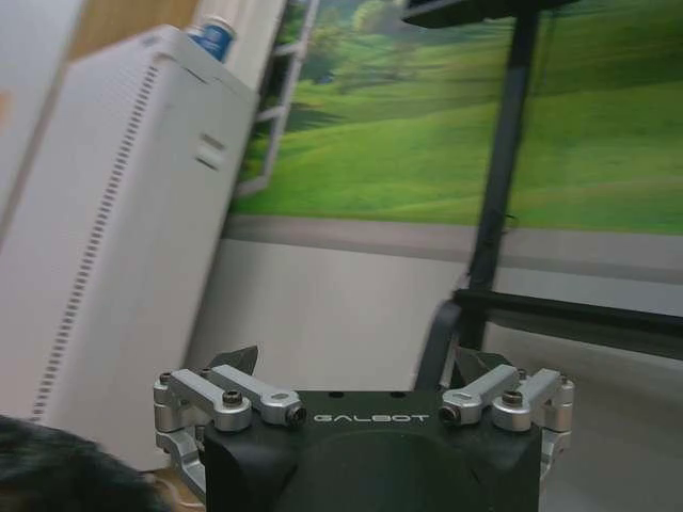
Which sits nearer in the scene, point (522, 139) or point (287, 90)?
point (522, 139)

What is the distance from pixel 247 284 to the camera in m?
1.262

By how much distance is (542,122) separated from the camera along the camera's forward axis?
885 millimetres

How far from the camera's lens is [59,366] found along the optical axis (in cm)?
82.4

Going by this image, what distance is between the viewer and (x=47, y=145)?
1.153 meters

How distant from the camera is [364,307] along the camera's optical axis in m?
1.012

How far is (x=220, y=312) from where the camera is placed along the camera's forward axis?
129.6 cm

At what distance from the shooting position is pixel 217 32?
1.043 meters

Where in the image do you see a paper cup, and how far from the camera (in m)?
(216, 35), 1.042 m

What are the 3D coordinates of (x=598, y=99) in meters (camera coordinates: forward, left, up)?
(0.834, -0.527, 0.324)

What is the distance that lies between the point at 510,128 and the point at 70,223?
955mm

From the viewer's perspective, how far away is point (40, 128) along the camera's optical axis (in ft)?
3.990

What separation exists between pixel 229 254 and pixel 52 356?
596 millimetres

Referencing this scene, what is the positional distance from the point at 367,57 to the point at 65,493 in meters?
1.265

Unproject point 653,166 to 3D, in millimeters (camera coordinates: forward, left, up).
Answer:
(751, -575, 170)

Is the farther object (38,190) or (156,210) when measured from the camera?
(38,190)

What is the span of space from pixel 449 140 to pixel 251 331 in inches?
29.26

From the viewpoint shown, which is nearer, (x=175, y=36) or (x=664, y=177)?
(x=664, y=177)
